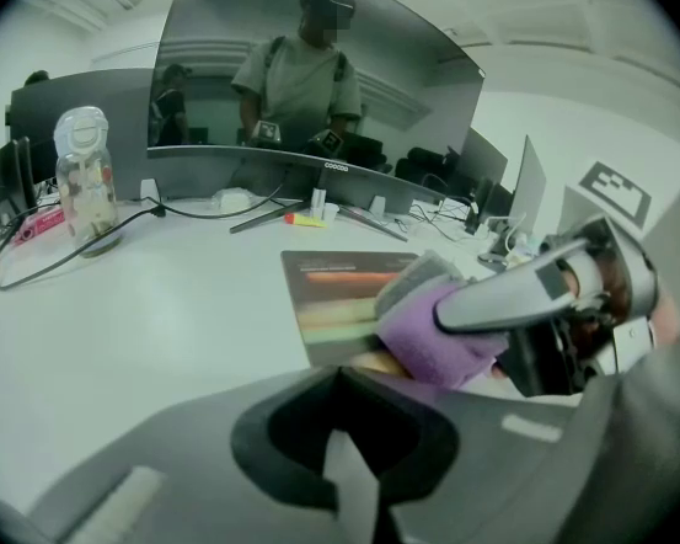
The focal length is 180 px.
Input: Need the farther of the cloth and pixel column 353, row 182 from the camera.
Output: pixel column 353, row 182
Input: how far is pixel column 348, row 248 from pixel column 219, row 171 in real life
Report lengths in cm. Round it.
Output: 31
